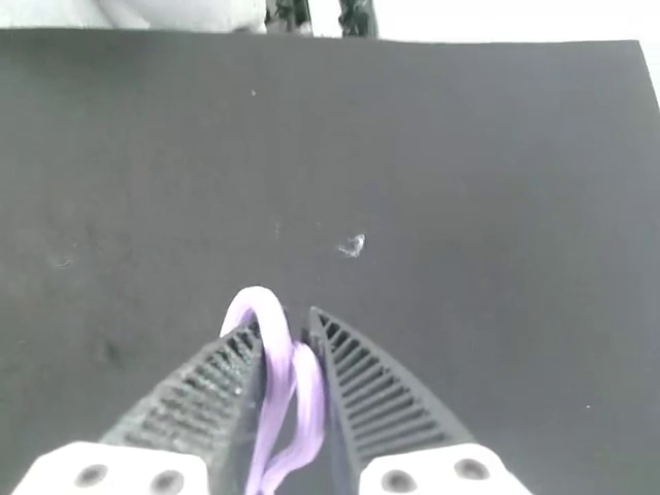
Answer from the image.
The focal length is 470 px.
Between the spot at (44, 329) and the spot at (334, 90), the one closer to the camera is the spot at (44, 329).
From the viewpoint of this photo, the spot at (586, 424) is 31 cm away.
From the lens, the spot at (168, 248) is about 31 cm away.
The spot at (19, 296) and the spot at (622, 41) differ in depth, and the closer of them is the spot at (19, 296).
